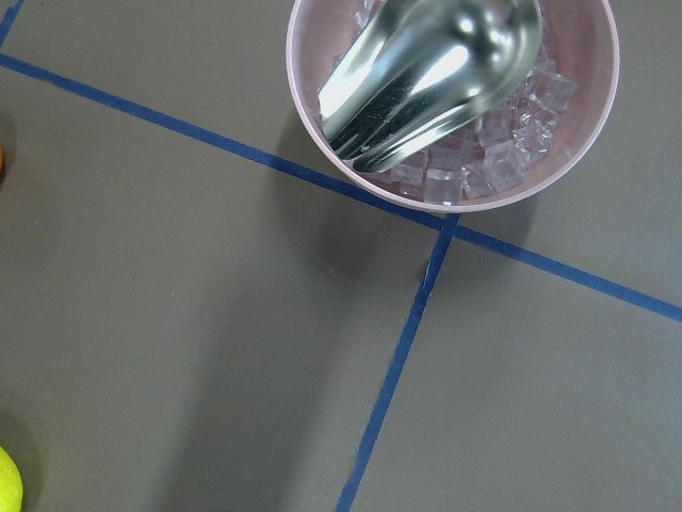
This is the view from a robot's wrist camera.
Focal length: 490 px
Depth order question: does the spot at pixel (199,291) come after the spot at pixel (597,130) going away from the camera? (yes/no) Yes
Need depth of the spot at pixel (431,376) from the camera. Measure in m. Roughly 0.366 m from the viewpoint.
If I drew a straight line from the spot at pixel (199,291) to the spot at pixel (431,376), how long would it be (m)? 0.186 m
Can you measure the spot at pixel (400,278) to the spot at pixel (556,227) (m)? Around 0.126 m, point to point.
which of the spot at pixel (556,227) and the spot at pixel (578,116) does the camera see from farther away That would be the spot at pixel (556,227).
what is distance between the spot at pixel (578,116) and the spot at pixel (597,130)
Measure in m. About 0.033 m apart.
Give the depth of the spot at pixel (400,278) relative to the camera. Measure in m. Roughly 0.375 m.
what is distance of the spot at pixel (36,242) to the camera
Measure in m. Approximately 0.385 m.
